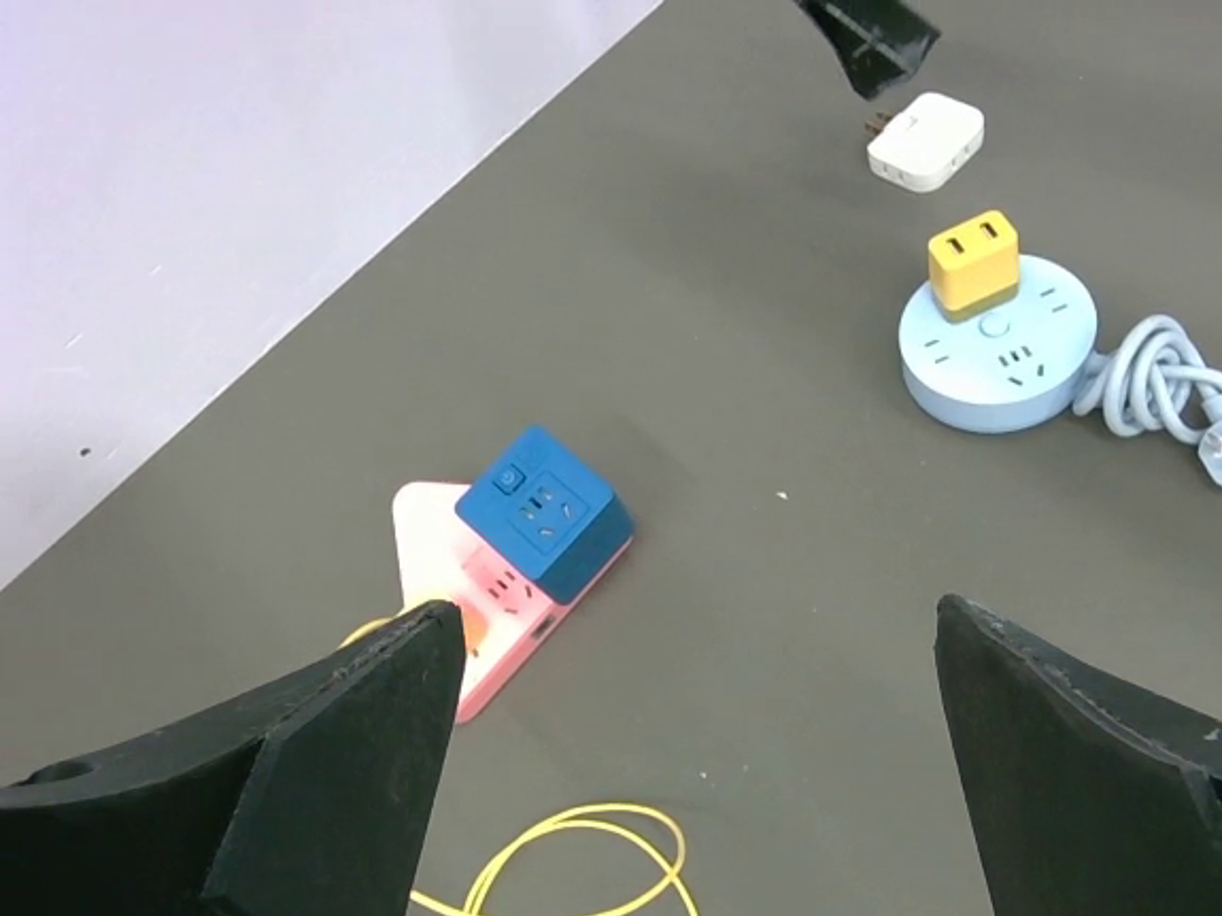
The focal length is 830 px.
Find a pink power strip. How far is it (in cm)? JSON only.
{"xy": [481, 594], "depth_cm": 44.6}
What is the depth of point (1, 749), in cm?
53.3
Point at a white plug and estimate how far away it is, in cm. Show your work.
Position in the image: (925, 143)
Edge pixels: (886, 182), (964, 104)
Size in the image = sqrt((964 - 886)^2 + (182 - 104)^2) = 110 px
Actual size: about 7.1 cm
Depth = focal length * actual size / size in the image = 830 * 7.1 / 110 = 53.6 cm
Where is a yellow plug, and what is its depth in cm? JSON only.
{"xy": [972, 260], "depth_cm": 41.2}
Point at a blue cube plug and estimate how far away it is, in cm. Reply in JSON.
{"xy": [545, 511], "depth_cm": 39.5}
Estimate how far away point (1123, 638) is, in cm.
38.5
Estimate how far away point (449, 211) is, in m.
0.654
